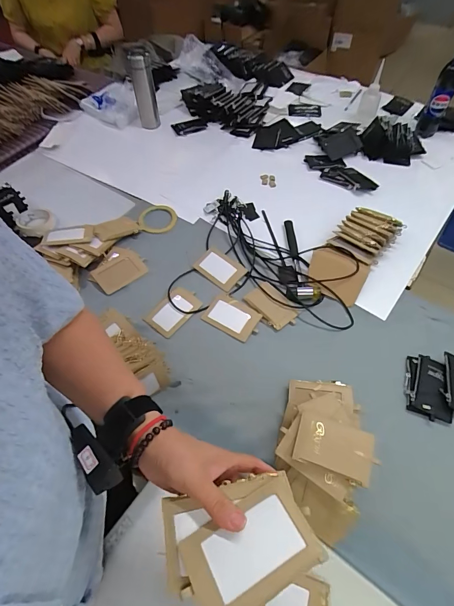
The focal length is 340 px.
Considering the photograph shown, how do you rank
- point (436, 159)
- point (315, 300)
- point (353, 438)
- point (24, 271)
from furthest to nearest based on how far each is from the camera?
point (436, 159)
point (315, 300)
point (353, 438)
point (24, 271)

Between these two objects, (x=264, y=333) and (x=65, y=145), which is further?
(x=65, y=145)

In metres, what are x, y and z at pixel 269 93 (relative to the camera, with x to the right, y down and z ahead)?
(0.153, -0.754, 1.217)

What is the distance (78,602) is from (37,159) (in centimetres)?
108.6

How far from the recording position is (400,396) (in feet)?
2.022

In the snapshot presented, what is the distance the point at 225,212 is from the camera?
880 mm

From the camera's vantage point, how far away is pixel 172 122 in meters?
1.103

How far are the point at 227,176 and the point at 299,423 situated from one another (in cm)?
73.1

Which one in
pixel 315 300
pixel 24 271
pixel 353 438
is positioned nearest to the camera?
pixel 24 271

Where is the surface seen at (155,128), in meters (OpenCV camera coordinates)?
(-0.231, -0.568, 1.101)

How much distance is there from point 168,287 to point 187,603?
53.4 cm

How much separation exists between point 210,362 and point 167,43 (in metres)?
1.242

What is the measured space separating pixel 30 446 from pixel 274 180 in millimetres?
892

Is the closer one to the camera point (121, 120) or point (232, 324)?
point (232, 324)

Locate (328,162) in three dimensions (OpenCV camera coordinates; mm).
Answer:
(303, -418, 1007)

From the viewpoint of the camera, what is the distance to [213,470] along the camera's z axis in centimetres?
34.3

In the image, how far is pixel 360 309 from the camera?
0.726 metres

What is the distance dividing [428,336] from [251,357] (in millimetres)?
357

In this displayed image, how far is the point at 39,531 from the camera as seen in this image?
0.237m

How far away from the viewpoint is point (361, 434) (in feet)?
1.630

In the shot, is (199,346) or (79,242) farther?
(79,242)

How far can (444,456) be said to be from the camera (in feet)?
1.879

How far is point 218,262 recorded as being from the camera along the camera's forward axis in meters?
0.783
